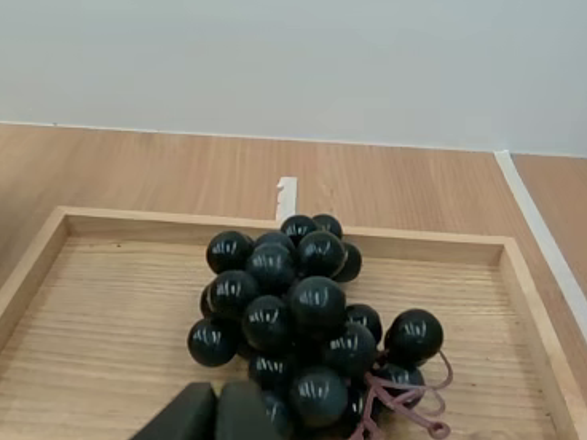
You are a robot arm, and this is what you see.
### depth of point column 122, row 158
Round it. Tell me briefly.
Maybe 0.45 meters.

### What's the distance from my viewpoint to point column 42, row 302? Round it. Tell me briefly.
0.31 meters.

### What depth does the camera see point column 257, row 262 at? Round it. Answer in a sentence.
I'd estimate 0.26 meters.

